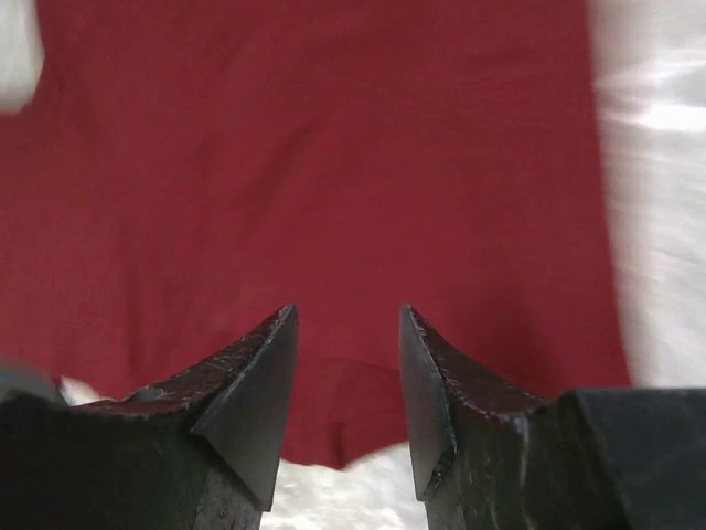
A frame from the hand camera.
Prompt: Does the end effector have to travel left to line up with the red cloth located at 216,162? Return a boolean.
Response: True

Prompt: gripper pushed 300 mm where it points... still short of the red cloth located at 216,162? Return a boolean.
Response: False

